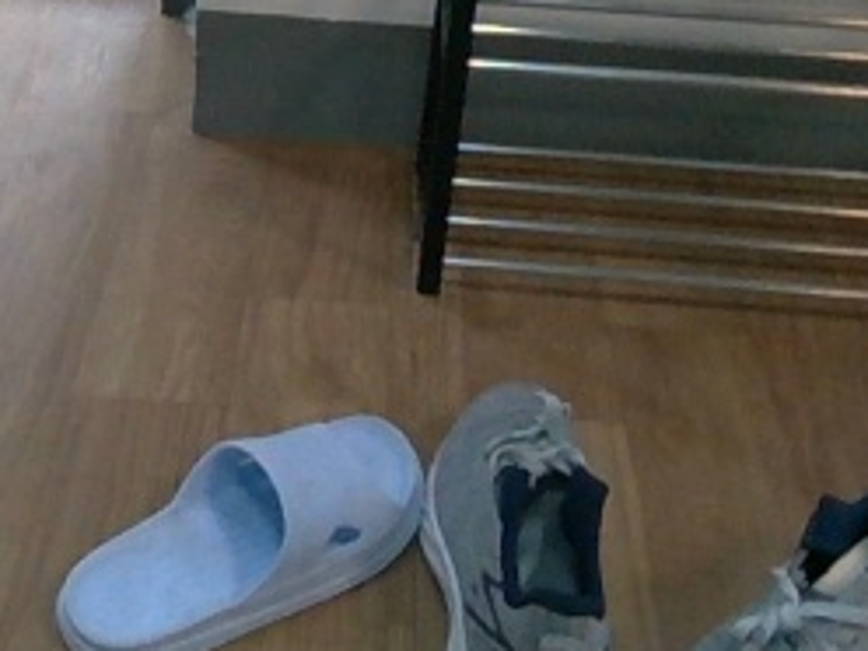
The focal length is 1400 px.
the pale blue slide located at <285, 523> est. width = 9.2 cm
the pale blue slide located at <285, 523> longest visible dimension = 21.2 cm
